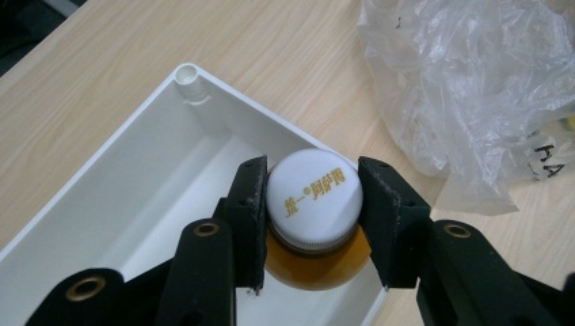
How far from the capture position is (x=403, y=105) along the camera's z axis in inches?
9.71

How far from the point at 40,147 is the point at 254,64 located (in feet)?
0.765

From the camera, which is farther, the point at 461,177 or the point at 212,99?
the point at 212,99

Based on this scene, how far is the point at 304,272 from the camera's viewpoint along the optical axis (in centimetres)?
9.7

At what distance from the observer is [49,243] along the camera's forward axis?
0.653 ft

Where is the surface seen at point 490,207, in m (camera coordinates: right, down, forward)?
(0.135, 0.029, 0.195)

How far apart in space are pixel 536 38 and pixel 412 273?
0.217 metres

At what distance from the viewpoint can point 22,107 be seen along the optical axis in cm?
31.3

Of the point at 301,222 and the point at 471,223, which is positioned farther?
the point at 471,223

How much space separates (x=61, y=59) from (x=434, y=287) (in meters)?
0.420

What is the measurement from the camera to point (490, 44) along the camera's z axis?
0.207 metres

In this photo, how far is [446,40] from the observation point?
0.211 metres

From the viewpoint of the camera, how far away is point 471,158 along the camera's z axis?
0.198 metres

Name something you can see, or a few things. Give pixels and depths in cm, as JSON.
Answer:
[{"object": "bottle", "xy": [312, 204], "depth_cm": 8.9}]

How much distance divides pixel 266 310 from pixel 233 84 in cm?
21.3

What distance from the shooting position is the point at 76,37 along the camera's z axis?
34.2 cm

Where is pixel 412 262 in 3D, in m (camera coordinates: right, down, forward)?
(0.033, 0.026, 0.076)

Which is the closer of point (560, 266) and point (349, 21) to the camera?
point (560, 266)
